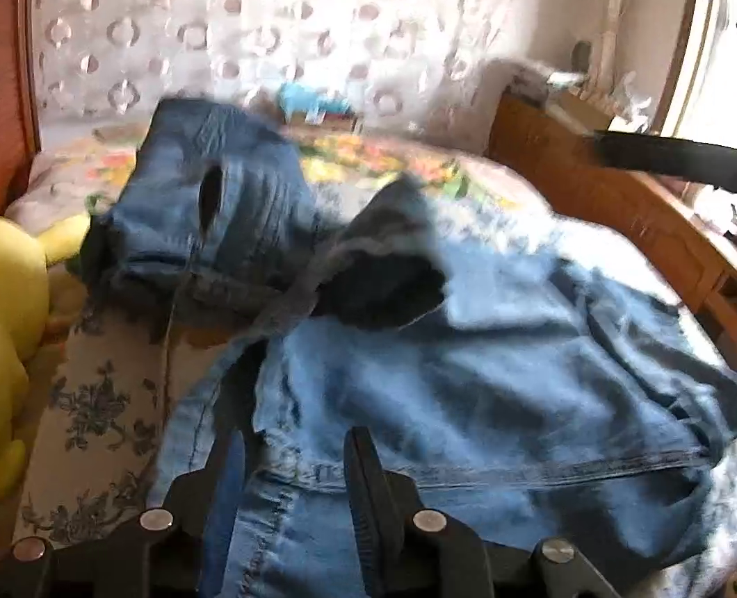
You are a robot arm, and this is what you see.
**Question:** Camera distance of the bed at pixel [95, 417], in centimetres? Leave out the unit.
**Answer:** 18.6

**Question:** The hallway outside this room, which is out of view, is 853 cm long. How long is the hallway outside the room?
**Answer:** The hallway is 853 cm long.

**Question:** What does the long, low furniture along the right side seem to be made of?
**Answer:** It seems to be made of wood.

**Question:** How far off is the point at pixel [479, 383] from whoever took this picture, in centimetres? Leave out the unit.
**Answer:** 22.2

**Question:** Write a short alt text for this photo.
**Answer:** A gripper reaches toward blue clothing spread on a bed with patterned covers.

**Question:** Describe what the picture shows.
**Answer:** Two dark gripper jaws point at blue garments lying on a patterned bed, with a yellow object on the left, wooden furniture on the right and a patterned curtain behind.

